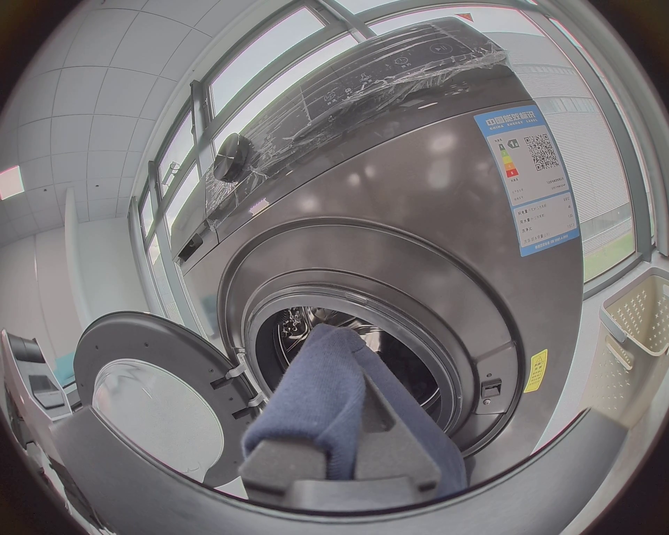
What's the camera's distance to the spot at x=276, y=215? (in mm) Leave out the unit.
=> 176
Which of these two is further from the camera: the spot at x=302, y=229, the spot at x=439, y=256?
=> spot at x=302, y=229
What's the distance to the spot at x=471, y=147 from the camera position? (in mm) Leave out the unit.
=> 95
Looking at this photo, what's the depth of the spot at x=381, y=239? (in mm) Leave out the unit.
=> 145
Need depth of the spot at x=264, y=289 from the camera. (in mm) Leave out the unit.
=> 224
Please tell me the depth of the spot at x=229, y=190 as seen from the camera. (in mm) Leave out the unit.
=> 188
